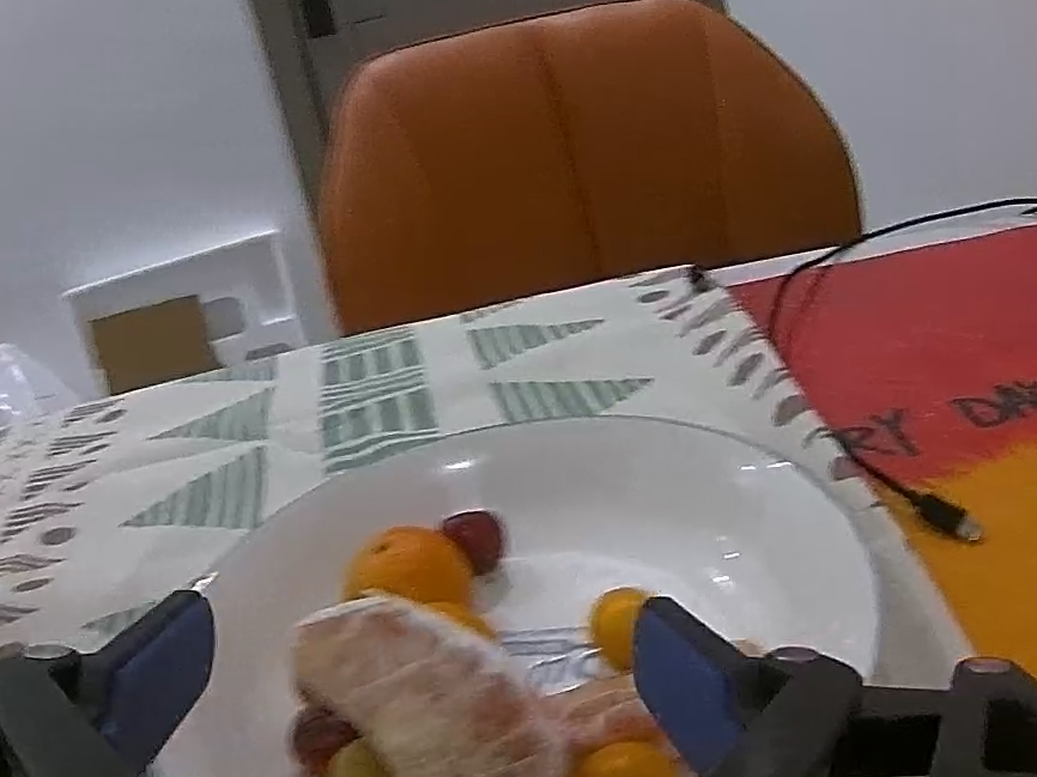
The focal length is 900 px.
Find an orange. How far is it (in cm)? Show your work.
Pixel: (408, 563)
Edge pixels: (353, 561), (471, 569)
Span in the image = sqrt((471 - 353)^2 + (569 - 561)^2) = 118 px
Actual span ≈ 3.7 cm
Distance from the camera = focal length * actual span / span in the image = 900 * 3.7 / 118 = 28.2 cm
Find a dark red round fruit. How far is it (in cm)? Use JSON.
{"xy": [475, 530], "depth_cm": 30.1}
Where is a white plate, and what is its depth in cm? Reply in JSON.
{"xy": [708, 520], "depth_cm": 27.9}
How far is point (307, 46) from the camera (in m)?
1.609
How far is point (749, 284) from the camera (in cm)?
50.3
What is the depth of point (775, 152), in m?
0.735
